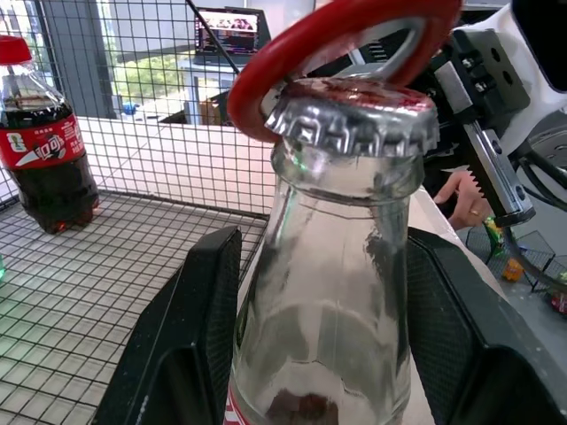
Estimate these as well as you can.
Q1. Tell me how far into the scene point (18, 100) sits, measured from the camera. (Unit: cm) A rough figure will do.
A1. 26 cm.

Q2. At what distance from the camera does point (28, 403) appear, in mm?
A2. 186 mm.

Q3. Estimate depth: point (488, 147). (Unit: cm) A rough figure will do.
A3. 13 cm.

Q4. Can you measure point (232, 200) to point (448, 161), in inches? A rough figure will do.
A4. 11 in.

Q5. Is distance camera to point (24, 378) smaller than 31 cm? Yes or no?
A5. Yes.

